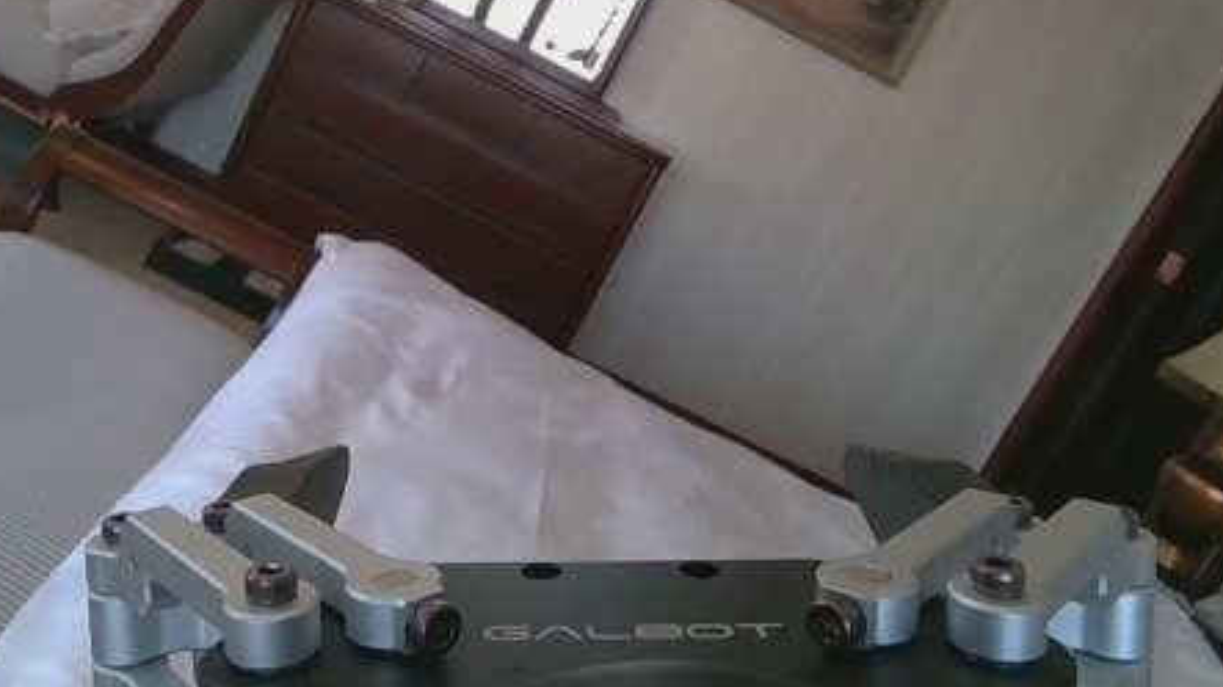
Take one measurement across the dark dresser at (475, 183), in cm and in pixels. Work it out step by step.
Actual size ≈ 112.1 cm
Endpoints: (265, 78), (616, 253)
Apparent size = sqrt((616 - 265)^2 + (253 - 78)^2) = 392 px
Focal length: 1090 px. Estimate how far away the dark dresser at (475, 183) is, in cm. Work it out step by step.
Depth = focal length * actual size / apparent size = 1090 * 112.1 / 392 = 311.7 cm
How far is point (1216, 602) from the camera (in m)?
2.202
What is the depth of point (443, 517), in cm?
101.4
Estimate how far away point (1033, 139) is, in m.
3.567
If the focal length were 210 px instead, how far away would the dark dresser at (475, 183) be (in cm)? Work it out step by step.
Depth = focal length * actual size / apparent size = 210 * 112.1 / 392 = 60.1 cm
